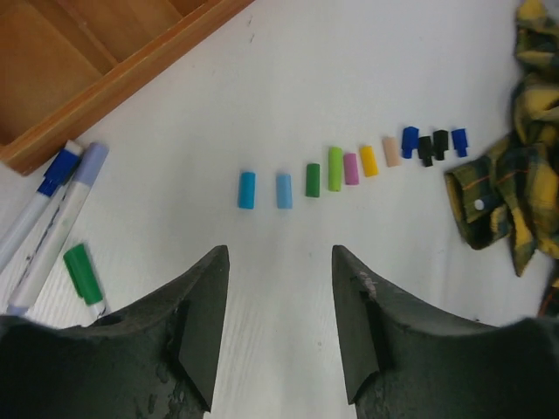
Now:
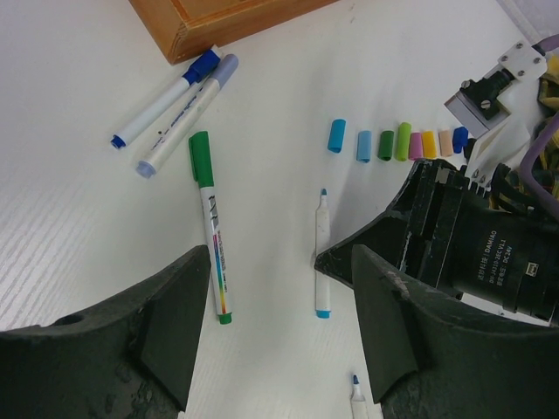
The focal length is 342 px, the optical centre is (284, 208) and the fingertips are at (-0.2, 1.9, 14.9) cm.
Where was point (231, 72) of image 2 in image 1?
[100, 162]
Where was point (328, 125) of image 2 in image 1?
[235, 181]
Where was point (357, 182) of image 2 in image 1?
[283, 232]
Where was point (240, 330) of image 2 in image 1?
out of view
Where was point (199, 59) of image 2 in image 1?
[53, 164]
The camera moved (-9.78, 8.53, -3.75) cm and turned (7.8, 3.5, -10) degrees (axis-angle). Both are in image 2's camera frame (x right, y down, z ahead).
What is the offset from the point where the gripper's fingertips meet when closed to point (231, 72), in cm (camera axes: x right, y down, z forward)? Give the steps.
Match in image 1: (100, 162)
Lens distortion: small
Corrected for the turn = (100, 162) rotated by (-7.8, -3.5, 10) degrees = (82, 174)
Parallax in x = 82 - 231 = -149 px
Pixels from centre = 82 - 284 = -202 px
Depth = (focal length * move right - pixels from centre * move ahead) / parallax = (342 * (-9.78) - (-202) * (-3.75)) / (-149) = (-3344.76 - 757.5) / (-149) = -4102.26 / (-149) = 27.5 cm
Right of the camera ≈ -4.4 cm
Down from the camera ≈ -11.1 cm
From the fingertips = (right, down, depth) - fingertips = (-4.4, -11.1, 27.5) - (-0.2, 1.9, 14.9) = (-4.2, -13.0, 12.6) cm
Between the fingers? no
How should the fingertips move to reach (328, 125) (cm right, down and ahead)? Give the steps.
Match in image 1: (235, 181)
Lens distortion: small
Corrected for the turn = (235, 181) rotated by (-7.8, -3.5, 10) degrees = (215, 217)
Parallax in x = 215 - 328 = -113 px
Pixels from centre = 215 - 284 = -69 px
Depth = (focal length * move right - pixels from centre * move ahead) / parallax = (342 * (-9.78) - (-69) * (-3.75)) / (-113) = (-3344.76 - 258.75) / (-113) = -3603.51 / (-113) = 31.9 cm
Right of the camera = (x - centre x) * depth / focal length = (328 - 284) * 31.9 / 342 = 4.1 cm
Down from the camera = (y - centre y) * depth / focal length = (125 - 208) * 31.9 / 342 = -7.7 cm
From the fingertips = (right, down, depth) - fingertips = (4.1, -7.7, 31.9) - (-0.2, 1.9, 14.9) = (4.3, -9.6, 17.0) cm
Between the fingers? no
